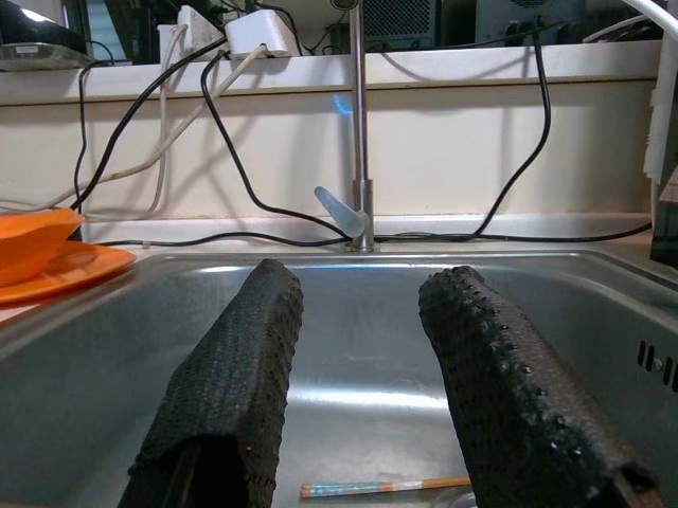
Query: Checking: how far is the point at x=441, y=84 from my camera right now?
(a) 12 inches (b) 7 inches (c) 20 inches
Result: c
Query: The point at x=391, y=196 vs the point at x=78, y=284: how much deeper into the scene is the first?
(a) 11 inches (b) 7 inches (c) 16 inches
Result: b
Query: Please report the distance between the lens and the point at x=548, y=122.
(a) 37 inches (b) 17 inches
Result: b
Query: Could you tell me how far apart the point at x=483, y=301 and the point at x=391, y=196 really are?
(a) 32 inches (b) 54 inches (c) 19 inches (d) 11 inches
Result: c
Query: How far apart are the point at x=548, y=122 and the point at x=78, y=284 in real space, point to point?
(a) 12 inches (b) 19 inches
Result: b
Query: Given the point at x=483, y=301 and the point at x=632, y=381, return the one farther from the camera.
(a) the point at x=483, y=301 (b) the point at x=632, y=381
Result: b
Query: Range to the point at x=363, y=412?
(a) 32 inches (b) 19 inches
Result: b
